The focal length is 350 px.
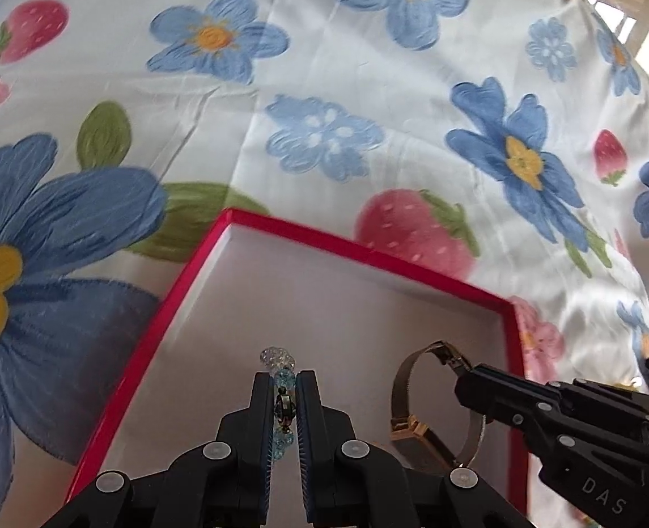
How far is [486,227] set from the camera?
0.309 metres

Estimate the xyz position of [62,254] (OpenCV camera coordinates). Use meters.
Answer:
(-0.156, -0.009, 0.168)

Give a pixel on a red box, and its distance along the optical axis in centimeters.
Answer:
(369, 252), 22.7 centimeters

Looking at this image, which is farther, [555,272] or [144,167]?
[555,272]

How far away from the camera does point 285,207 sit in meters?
0.265

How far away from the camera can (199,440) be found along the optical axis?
0.145m

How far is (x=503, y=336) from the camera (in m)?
0.224

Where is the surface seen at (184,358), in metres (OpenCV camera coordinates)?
(-0.073, 0.049, 0.170)

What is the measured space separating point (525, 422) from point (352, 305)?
12.5 cm

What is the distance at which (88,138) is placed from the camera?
8.81 inches

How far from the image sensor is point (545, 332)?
260 millimetres

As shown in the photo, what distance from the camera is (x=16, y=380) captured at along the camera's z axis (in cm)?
11.8

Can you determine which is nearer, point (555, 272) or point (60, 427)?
point (60, 427)

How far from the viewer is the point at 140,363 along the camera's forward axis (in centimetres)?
14.2

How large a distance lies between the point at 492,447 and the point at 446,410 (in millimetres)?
45

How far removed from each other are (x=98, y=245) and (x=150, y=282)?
0.146ft

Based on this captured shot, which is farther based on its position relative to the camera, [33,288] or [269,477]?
[33,288]

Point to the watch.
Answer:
(415, 388)

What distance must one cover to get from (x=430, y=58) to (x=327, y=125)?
0.192 metres
